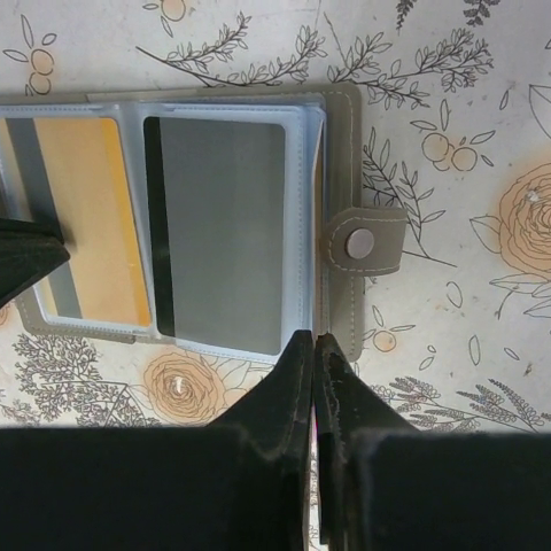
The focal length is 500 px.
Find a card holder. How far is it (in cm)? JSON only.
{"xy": [193, 184], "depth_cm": 18.0}
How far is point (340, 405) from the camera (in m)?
0.087
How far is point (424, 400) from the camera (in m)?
0.205
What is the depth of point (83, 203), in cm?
19.8
